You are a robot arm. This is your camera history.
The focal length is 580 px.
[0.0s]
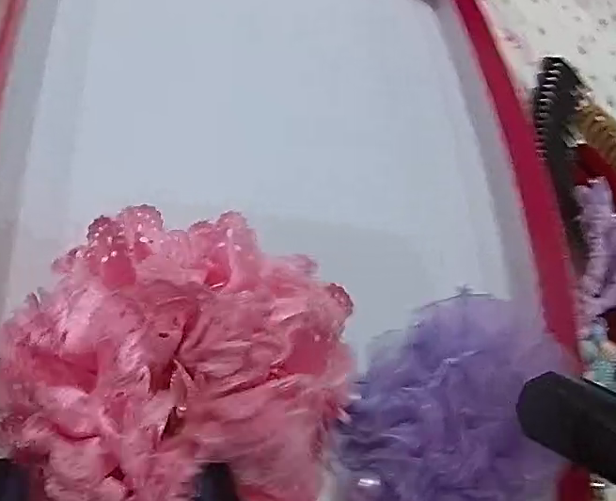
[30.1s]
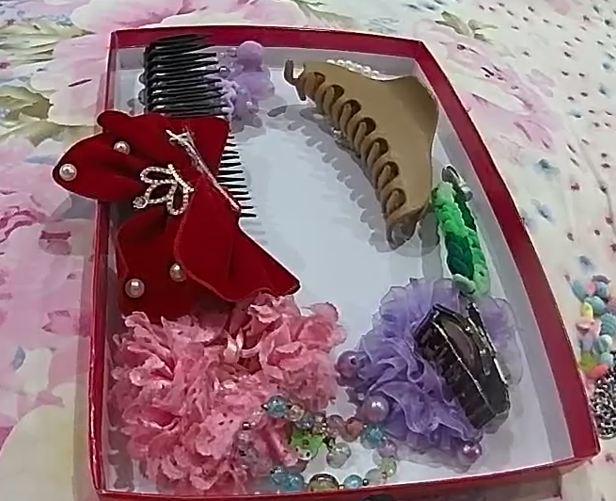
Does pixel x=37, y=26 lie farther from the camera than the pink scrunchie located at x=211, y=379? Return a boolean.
True
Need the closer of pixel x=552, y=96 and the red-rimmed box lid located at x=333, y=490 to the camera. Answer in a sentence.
The nearer to the camera, of pixel x=552, y=96 and the red-rimmed box lid located at x=333, y=490, is the red-rimmed box lid located at x=333, y=490.
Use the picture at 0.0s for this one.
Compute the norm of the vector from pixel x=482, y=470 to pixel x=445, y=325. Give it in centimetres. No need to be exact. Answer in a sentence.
The segment joining pixel x=482, y=470 and pixel x=445, y=325 has a length of 4 centimetres.
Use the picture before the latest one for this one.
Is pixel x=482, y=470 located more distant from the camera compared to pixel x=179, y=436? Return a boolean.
True
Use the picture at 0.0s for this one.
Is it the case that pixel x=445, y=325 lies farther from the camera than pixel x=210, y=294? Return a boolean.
True
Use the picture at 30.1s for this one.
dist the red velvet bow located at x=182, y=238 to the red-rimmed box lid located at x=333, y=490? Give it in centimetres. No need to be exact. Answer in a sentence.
The distance of the red velvet bow located at x=182, y=238 from the red-rimmed box lid located at x=333, y=490 is about 10 centimetres.
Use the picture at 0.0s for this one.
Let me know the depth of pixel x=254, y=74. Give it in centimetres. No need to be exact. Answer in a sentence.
Seen from the camera, pixel x=254, y=74 lies at a depth of 21 centimetres.
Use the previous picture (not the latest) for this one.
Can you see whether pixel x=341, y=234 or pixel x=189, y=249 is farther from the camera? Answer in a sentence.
Of the two, pixel x=341, y=234 and pixel x=189, y=249, the farther is pixel x=341, y=234.
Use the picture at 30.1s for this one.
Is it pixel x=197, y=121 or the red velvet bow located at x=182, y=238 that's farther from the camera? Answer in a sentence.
Of the two, pixel x=197, y=121 and the red velvet bow located at x=182, y=238, the farther is pixel x=197, y=121.
